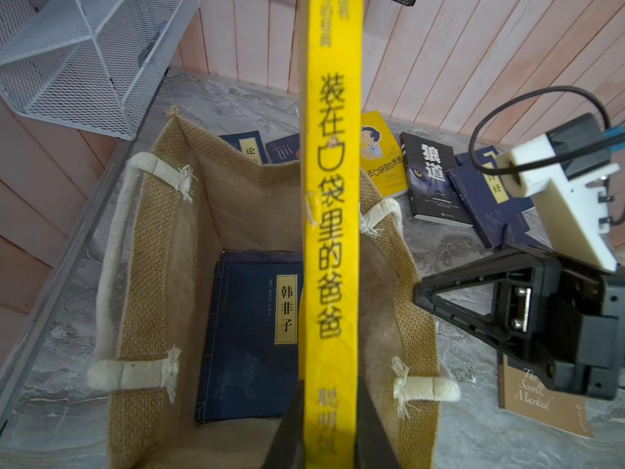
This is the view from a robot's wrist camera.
So which is further, the spot at pixel (436, 81) or the spot at pixel (526, 303)?
The spot at pixel (436, 81)
I wonder if the spot at pixel (510, 428) is further away from the camera than the spot at pixel (310, 312).
Yes
In three-dimensional space, how far apart are the spot at pixel (436, 81) and the spot at pixel (510, 428) in centimetres? No need to be exact. Don't use digits.
Sixty-seven centimetres
How much more depth does the spot at pixel (474, 242) have than the spot at pixel (129, 177) in centimetres? No need to be exact. Don't use digits.
Thirty-four centimetres
From where this photo was taken, how far away is the spot at pixel (534, 41) in centimetres? No need to be exact. Don't use digits.
Fifty-four centimetres
Give the 3D distance separating the spot at pixel (310, 312) and the spot at pixel (534, 41). Answer in centimetres. No need to be exact. Don't use digits.
Seventy-nine centimetres
